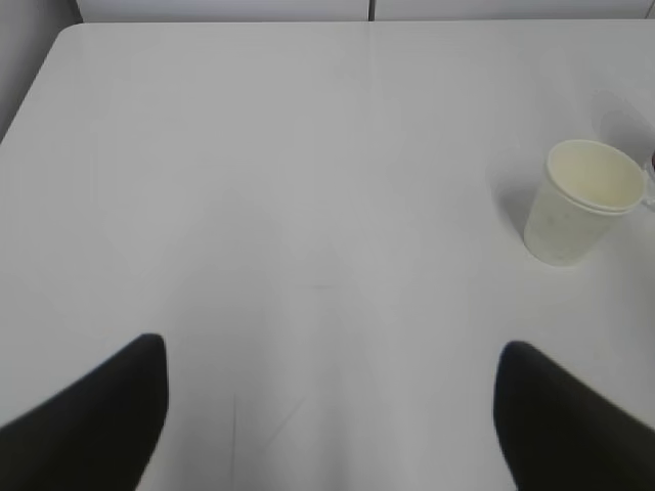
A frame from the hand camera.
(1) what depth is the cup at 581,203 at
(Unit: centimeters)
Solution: 36.6
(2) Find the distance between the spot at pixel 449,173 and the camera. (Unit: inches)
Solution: 19.8
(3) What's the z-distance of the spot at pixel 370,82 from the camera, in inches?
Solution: 23.7
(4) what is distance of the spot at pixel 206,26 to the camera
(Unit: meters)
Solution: 0.681
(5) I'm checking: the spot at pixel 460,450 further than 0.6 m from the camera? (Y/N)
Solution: N.
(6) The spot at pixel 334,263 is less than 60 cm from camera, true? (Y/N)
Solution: Y.
